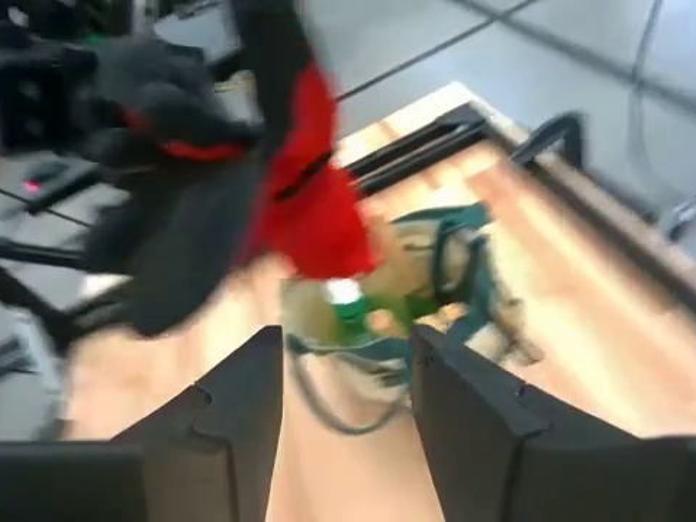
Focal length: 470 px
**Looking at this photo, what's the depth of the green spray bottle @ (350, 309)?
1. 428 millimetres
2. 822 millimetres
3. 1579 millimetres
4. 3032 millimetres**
1

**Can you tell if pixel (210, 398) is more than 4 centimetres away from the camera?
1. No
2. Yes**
2

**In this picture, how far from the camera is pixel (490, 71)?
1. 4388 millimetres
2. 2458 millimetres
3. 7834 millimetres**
2

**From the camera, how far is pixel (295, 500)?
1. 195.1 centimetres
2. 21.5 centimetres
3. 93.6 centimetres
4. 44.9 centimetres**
4

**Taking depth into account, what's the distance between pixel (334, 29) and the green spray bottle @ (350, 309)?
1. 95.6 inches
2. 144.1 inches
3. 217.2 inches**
2

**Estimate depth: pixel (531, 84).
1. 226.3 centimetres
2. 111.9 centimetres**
1

